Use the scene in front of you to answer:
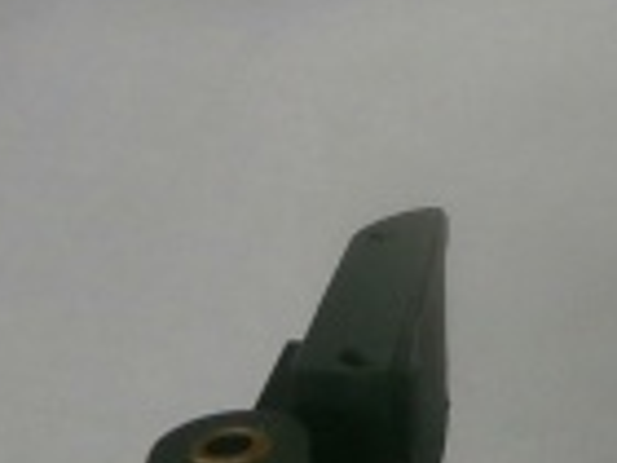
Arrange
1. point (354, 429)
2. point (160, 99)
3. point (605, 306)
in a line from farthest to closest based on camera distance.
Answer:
point (160, 99) > point (605, 306) > point (354, 429)

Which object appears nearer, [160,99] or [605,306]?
[605,306]

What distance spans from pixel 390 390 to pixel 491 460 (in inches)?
3.39

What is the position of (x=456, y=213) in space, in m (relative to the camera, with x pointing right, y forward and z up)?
(0.028, 0.182, 0.003)

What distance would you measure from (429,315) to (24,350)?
148 millimetres

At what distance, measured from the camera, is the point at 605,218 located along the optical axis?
165mm

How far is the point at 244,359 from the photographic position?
7.36 inches

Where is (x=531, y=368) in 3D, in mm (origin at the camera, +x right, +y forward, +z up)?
(37, 157, -23)

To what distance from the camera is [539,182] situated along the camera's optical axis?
0.577 feet

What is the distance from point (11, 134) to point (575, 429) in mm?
170

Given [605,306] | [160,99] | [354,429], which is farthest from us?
[160,99]

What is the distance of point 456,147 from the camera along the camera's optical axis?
190mm

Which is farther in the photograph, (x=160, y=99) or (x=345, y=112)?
(x=160, y=99)

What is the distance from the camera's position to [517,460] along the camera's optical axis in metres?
0.150

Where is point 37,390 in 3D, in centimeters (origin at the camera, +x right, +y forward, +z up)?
(-5.2, 20.7, -3.2)

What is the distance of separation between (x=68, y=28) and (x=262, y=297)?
0.120 metres

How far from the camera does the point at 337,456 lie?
7.5 centimetres

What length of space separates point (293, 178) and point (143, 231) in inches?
1.41

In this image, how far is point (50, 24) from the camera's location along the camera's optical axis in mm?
281

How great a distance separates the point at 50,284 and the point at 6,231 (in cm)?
2.5

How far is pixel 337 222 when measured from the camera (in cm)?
19.4

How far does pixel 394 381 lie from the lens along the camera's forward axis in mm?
73
